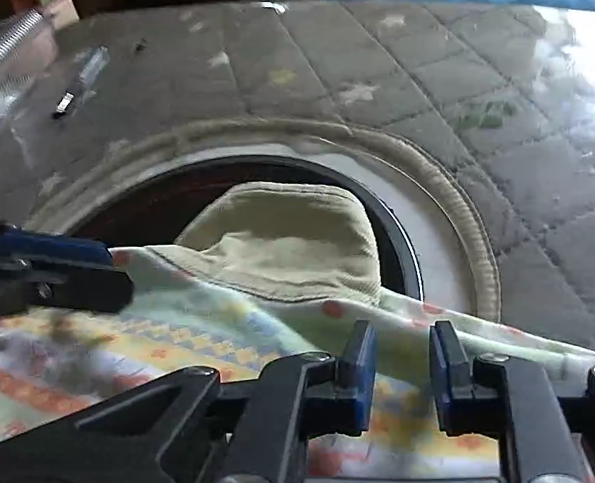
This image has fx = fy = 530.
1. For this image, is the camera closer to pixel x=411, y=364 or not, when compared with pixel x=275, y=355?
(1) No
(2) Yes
(2)
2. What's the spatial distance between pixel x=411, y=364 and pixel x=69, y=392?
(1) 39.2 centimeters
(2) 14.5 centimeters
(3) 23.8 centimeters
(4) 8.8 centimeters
(2)
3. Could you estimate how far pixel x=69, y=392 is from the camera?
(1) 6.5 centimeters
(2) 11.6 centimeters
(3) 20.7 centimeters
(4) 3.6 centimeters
(3)
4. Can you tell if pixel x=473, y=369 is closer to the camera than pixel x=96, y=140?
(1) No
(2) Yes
(2)
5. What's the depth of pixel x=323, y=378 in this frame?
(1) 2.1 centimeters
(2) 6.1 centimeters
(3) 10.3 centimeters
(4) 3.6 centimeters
(3)
